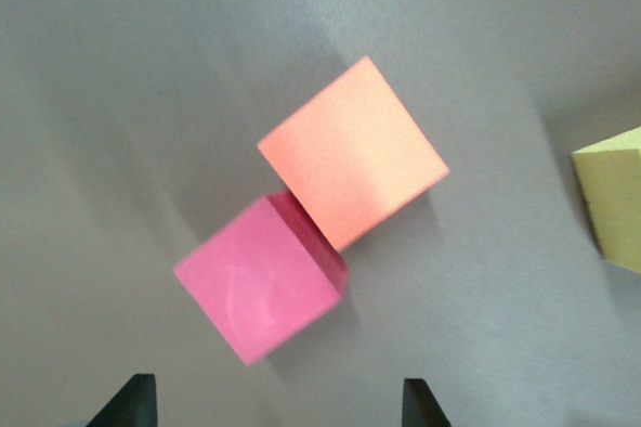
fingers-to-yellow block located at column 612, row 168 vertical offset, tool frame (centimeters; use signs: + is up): +9.3
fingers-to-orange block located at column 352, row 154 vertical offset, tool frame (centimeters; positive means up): +9.7
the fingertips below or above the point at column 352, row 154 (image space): below
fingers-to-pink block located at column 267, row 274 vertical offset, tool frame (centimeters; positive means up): +4.3
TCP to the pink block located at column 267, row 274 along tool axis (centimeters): 3.6
